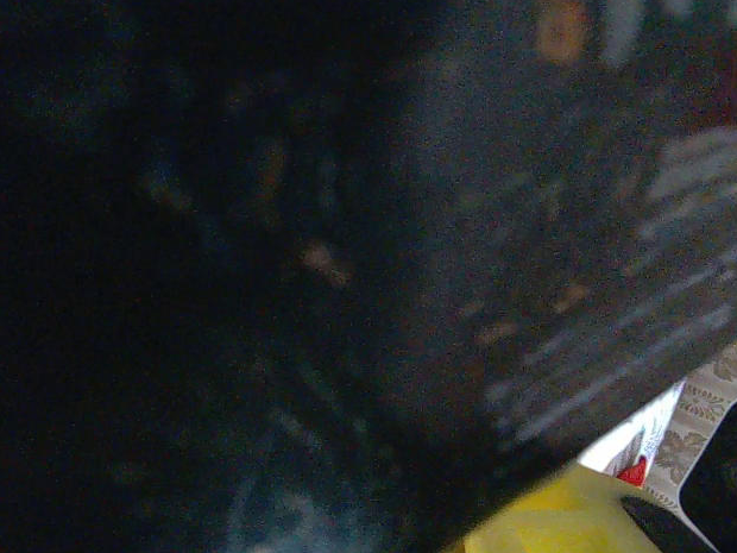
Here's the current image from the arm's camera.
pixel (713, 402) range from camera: 0.54 metres
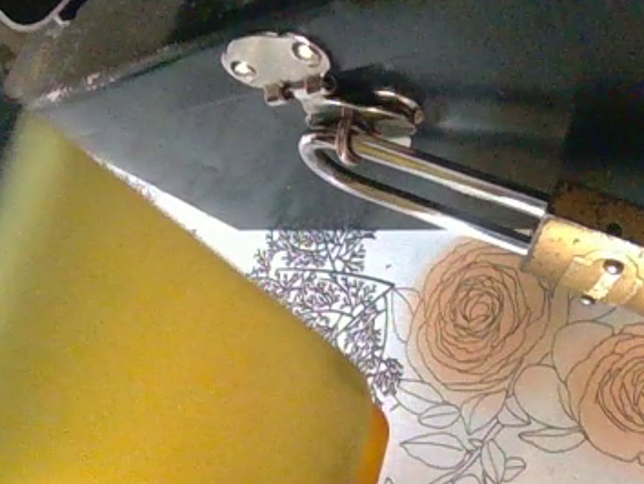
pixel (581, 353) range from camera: 0.14 metres
